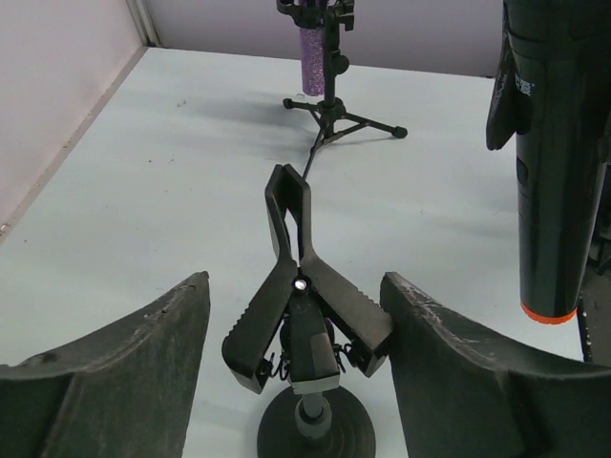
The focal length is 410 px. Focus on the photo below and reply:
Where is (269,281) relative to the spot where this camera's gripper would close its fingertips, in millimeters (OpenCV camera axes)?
(-7, -3, -20)

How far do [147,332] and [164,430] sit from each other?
0.90 inches

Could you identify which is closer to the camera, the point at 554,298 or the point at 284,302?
the point at 284,302

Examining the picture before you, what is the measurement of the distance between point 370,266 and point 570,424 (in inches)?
17.54

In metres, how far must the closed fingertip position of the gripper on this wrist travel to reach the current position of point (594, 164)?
0.138

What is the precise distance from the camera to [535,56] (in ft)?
0.492

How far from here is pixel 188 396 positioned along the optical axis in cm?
11.1

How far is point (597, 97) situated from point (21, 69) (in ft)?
2.170

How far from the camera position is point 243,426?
15.54 inches

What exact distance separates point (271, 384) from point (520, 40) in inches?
14.47

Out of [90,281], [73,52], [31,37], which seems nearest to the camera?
[90,281]

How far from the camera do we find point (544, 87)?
157 mm

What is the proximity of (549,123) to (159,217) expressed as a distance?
47.9 centimetres

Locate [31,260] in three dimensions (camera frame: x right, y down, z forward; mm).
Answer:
(-350, 40, 513)

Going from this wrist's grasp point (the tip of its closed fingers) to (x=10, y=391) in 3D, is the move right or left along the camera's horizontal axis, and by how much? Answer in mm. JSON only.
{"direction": "left", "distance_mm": 28}

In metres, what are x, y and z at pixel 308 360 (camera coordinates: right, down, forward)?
(0.001, 0.038, 0.119)

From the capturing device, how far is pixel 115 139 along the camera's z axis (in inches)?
25.02

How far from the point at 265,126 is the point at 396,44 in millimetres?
303

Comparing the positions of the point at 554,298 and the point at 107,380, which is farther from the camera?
the point at 554,298

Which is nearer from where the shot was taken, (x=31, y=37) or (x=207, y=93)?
(x=31, y=37)

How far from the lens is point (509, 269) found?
18.94 inches

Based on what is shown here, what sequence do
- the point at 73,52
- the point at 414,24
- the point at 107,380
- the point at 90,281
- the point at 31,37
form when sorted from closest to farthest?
the point at 107,380 → the point at 90,281 → the point at 31,37 → the point at 73,52 → the point at 414,24

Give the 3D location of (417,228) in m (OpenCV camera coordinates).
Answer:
(0.140, -0.001, 0.518)

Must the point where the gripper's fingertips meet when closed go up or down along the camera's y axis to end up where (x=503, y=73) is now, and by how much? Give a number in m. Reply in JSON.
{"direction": "up", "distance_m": 0.085}

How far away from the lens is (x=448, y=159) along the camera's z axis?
0.582m

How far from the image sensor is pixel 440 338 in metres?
0.085

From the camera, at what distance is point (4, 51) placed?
52.4 cm
